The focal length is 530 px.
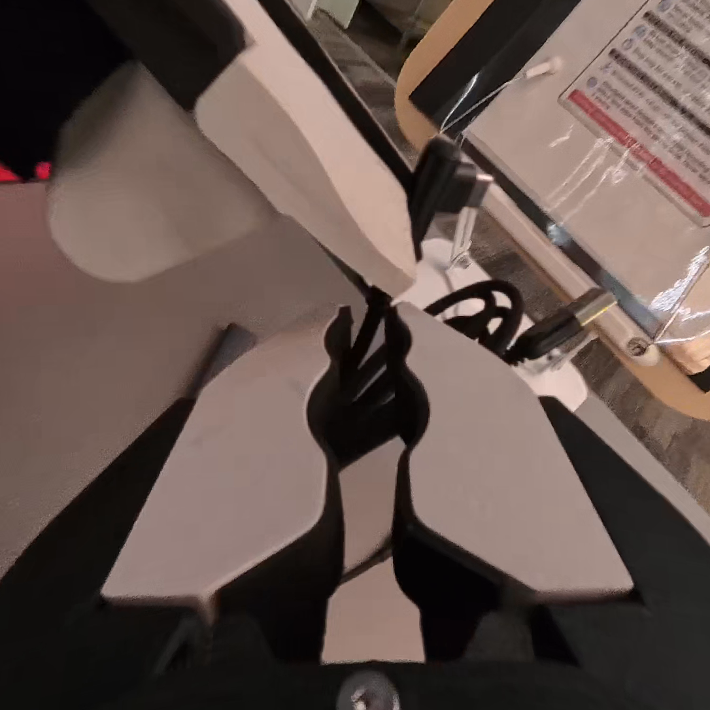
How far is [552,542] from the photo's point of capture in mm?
70

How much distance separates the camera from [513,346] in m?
0.144

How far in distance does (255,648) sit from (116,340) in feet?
0.968

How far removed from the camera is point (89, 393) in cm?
29.4

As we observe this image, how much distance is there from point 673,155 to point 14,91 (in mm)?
349

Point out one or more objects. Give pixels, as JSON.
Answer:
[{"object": "black strands", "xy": [369, 373]}]

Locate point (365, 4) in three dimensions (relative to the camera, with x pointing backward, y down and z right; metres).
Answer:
(-3.685, -2.505, 0.074)

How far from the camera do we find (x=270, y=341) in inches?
4.40

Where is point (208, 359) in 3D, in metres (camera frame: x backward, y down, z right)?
(-0.342, 0.002, -0.093)

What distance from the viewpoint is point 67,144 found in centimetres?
9.4

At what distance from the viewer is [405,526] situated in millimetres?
73

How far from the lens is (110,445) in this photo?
282mm

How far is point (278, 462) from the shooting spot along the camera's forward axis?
3.28 inches
